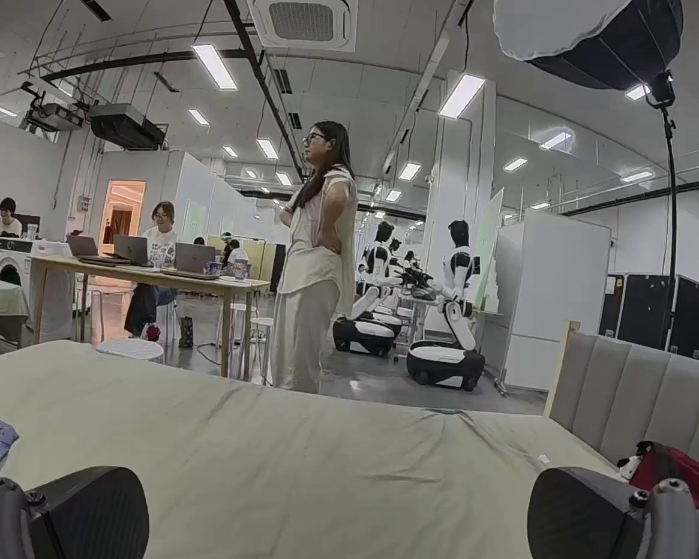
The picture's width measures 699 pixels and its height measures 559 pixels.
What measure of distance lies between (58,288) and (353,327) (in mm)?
2978

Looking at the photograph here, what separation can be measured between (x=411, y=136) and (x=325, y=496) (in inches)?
294.33

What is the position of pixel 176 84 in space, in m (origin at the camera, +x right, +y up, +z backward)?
(-3.810, 4.445, -6.251)

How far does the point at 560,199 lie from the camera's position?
7088 millimetres

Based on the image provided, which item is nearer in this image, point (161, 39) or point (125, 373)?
point (125, 373)

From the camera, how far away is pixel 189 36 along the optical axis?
4043 mm

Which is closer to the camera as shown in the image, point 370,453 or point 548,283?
point 370,453

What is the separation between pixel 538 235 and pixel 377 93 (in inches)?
202.10

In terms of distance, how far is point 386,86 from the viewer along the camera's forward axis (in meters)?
6.281

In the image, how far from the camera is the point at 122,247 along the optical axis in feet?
6.950

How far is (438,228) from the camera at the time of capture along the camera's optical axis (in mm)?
6034

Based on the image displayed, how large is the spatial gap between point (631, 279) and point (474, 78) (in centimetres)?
315.0

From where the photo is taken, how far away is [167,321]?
9.134ft

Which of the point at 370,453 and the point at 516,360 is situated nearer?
the point at 370,453

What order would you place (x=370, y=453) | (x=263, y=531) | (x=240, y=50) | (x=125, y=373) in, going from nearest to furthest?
(x=263, y=531) → (x=370, y=453) → (x=125, y=373) → (x=240, y=50)

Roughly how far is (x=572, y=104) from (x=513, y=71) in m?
1.569

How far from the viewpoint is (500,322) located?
3321 millimetres

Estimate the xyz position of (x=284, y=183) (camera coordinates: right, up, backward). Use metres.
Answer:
(-1.627, 2.432, -8.286)

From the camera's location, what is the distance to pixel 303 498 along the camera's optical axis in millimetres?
538

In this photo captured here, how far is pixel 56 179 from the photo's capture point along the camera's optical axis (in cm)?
545.2

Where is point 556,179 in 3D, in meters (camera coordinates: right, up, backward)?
(4.986, 2.487, -7.101)

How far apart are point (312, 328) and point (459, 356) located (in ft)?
6.060

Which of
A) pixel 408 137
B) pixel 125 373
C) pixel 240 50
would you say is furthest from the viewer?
pixel 408 137
